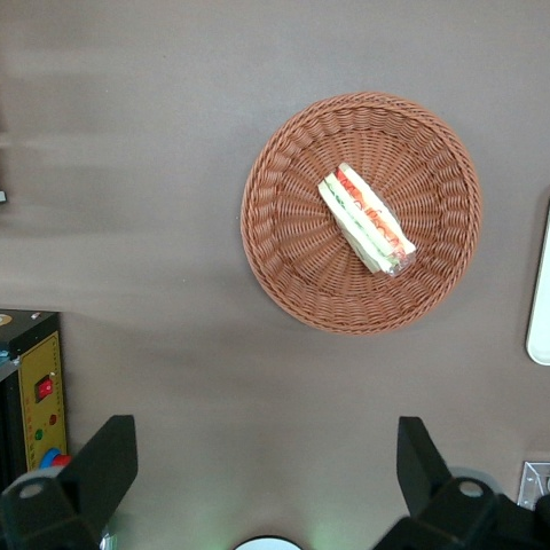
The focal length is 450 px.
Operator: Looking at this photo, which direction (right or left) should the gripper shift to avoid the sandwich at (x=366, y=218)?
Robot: Left.
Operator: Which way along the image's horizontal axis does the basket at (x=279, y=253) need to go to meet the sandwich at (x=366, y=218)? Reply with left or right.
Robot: Right.
